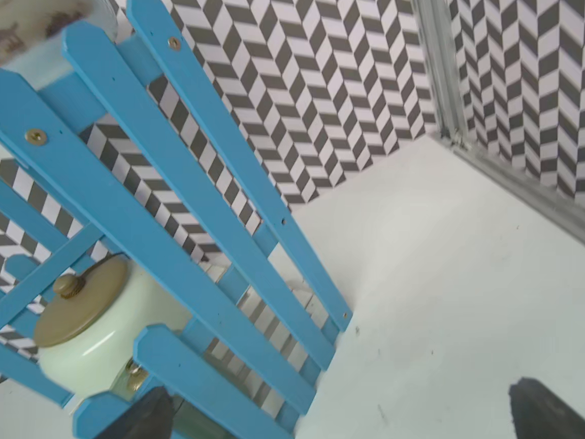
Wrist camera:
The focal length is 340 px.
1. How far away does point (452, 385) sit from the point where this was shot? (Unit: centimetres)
27.7 cm
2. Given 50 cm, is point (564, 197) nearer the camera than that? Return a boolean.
True
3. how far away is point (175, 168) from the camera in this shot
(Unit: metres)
0.202 m
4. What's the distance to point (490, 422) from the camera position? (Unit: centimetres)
25.0 cm
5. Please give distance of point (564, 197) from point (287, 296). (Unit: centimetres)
32.9 cm
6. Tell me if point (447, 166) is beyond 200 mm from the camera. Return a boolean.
True
